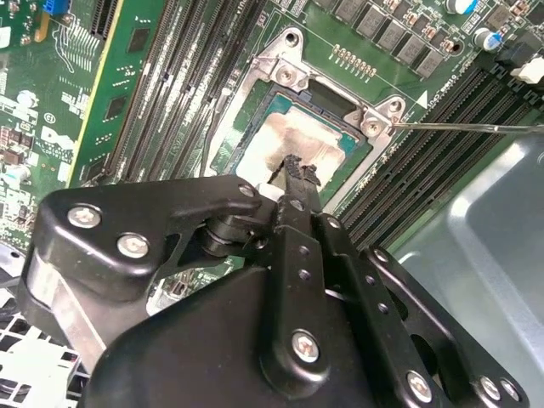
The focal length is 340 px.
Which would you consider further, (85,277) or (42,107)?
(42,107)

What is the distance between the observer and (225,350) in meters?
0.061

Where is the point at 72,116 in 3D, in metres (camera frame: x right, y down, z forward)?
(-0.095, -0.041, 0.160)

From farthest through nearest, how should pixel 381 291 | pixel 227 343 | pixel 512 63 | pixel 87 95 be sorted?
pixel 87 95, pixel 512 63, pixel 381 291, pixel 227 343

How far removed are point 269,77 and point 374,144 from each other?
0.060 metres

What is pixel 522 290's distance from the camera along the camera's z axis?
5.34 inches

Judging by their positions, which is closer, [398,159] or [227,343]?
[227,343]

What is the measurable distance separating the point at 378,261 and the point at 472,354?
0.037m

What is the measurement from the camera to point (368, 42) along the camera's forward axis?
0.138m

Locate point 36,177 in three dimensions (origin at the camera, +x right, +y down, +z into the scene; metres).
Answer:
(-0.126, -0.014, 0.180)

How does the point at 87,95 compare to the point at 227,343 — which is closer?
the point at 227,343

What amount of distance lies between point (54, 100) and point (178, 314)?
0.142m

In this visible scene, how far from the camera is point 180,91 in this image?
0.151 meters

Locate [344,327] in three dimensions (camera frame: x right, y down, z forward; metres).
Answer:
(0.018, 0.030, 0.082)

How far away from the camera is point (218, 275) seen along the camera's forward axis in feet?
0.728

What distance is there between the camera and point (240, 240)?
0.111 m

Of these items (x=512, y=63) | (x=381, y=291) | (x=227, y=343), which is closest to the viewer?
(x=227, y=343)

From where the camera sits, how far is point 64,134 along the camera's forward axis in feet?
0.542

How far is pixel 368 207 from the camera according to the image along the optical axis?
0.610 ft

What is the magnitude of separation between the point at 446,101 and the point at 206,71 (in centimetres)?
10.9

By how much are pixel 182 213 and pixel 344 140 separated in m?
0.097

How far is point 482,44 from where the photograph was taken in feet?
0.435

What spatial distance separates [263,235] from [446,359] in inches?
2.49
